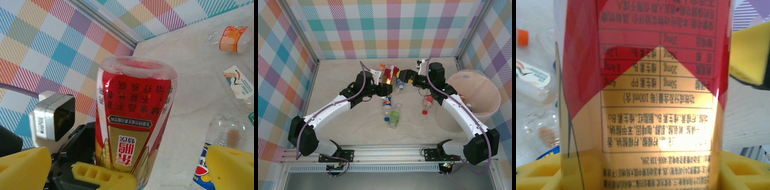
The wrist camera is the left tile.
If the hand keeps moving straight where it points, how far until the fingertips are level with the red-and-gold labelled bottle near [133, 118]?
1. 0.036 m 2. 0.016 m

1.

